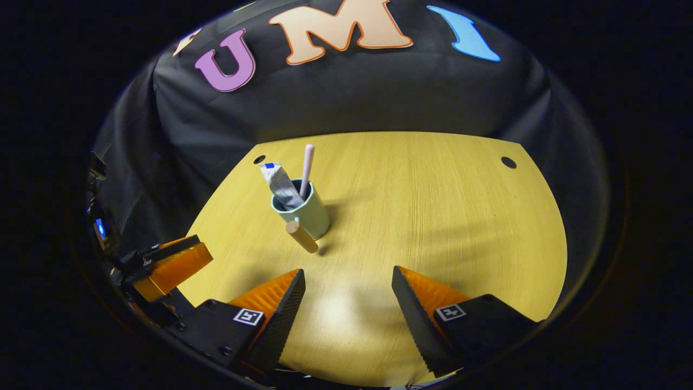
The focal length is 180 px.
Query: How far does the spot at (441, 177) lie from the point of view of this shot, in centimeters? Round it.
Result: 54 cm or so.
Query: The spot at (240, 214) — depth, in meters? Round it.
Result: 0.65 m, roughly.
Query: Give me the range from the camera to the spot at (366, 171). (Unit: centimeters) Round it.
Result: The spot at (366, 171) sits about 64 cm away.
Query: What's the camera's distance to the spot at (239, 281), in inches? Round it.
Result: About 18 in.
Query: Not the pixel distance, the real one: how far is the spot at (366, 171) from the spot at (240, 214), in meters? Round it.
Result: Approximately 0.57 m.
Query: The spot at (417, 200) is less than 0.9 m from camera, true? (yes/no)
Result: yes
